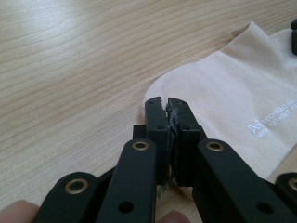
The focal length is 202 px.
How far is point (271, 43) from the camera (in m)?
0.154
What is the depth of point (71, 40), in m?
0.144
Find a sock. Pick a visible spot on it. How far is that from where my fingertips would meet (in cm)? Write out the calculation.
Where the fingertips would meet: at (162, 124), depth ≈ 11.4 cm
Sock: at (235, 93), depth ≈ 12.9 cm
Ahead = object depth − fingertip depth = 12.9 − 11.4 = 1.5 cm
Right of the fingertips ≈ 4.9 cm
Down from the fingertips ≈ -1.9 cm
Total distance = √(ahead² + right² + down²) = √(1.5² + 4.9² + (-1.9)²) = 5.5 cm
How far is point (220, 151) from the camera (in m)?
0.070
